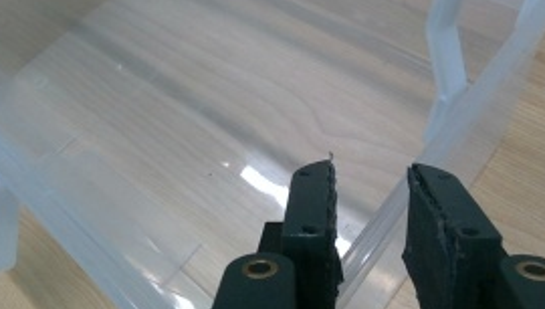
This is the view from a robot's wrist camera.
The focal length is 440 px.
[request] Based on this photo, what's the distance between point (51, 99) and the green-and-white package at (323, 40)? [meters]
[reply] can't see any green-and-white package
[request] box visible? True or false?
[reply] true
